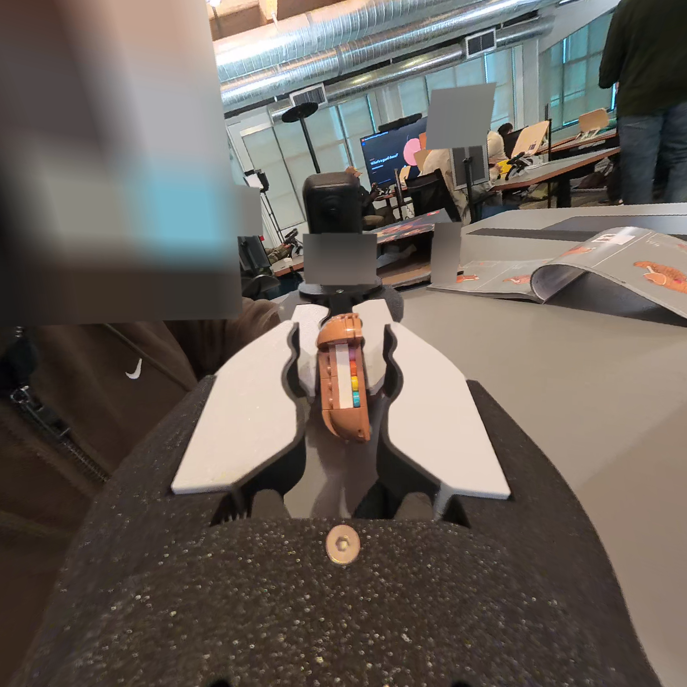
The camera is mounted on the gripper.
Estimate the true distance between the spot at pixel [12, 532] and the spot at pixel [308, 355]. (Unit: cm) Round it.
15

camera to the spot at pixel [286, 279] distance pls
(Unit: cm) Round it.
194

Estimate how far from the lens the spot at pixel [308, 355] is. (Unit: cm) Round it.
17

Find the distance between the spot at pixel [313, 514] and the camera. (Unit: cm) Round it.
21

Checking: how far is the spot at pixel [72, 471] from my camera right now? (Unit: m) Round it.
0.15

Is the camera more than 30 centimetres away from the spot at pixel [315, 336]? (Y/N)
N

